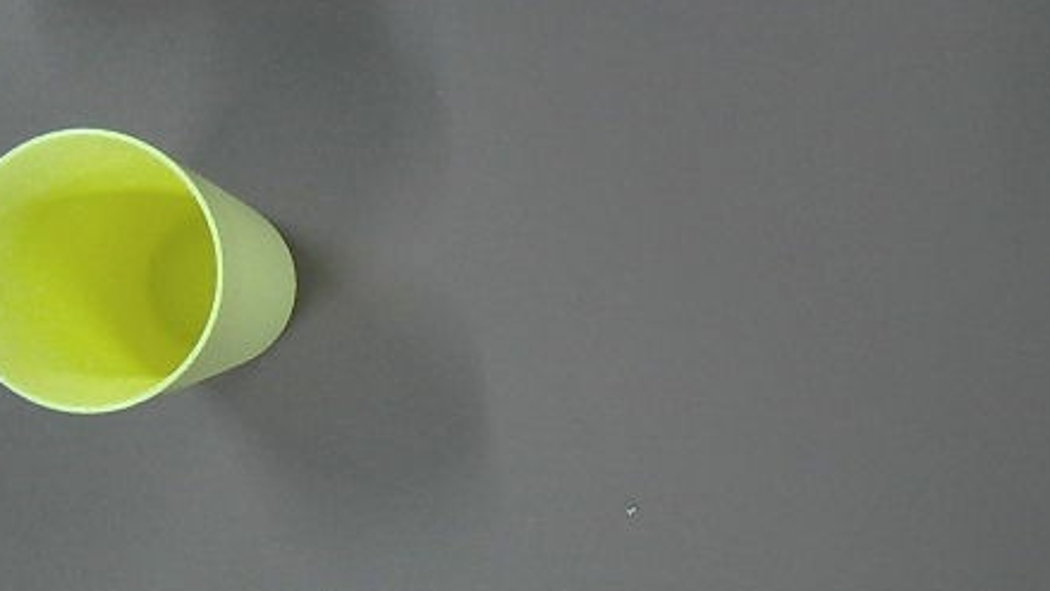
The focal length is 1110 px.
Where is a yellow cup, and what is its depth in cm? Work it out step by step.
Position in the image: (116, 281)
Edges: (41, 404), (181, 167)
Size in the image = √((181 − 41)² + (404 − 167)²) = 275 px
Real size ≈ 8.2 cm
Depth = focal length × real size ÷ size in the image = 1110 × 8.2 ÷ 275 = 33.1 cm
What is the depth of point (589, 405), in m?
0.370
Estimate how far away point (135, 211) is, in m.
0.352
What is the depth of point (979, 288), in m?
0.360
